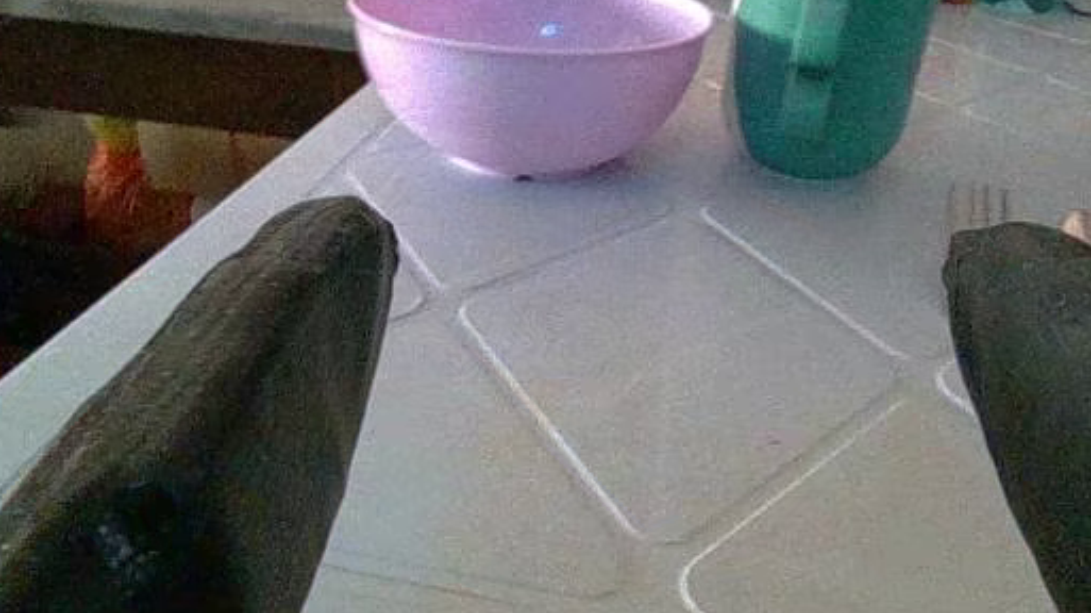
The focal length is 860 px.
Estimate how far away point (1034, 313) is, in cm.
8.3
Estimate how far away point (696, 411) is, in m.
0.222
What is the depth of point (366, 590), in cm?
16.8
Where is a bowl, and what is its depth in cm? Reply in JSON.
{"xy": [528, 62], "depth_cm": 28.0}
